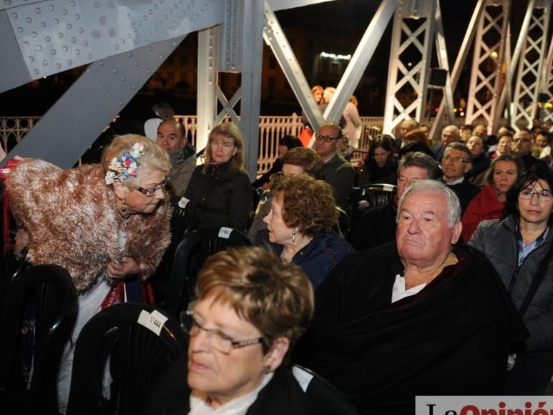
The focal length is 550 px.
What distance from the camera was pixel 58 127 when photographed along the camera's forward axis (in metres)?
4.90

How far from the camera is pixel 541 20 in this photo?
1527 centimetres

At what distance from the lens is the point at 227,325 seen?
1.58 m

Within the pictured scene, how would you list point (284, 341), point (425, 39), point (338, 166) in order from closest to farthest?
point (284, 341) → point (338, 166) → point (425, 39)

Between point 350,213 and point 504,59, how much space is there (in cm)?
1007

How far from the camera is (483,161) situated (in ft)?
23.4

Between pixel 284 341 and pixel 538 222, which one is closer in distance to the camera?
pixel 284 341

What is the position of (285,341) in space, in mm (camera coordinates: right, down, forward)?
(28, 401, 1643)

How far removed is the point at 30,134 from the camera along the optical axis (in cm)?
476

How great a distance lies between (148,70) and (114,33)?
50 centimetres

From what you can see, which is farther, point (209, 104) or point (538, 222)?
point (209, 104)

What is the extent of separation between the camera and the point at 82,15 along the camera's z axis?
4667 mm

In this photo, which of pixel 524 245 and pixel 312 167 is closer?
pixel 524 245

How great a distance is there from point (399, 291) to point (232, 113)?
407cm

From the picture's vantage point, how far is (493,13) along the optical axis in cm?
1332

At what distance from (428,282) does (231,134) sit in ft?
9.07

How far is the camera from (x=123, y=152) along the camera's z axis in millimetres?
2846

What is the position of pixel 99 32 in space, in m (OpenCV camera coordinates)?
(-1.52, -1.50, 4.81)

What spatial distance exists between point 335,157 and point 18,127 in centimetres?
393

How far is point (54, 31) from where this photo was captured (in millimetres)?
4516

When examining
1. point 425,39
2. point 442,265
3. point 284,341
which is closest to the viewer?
point 284,341

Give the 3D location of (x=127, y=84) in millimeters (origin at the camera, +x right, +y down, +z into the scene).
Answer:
(-1388, -1148, 5222)

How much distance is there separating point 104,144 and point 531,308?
448cm
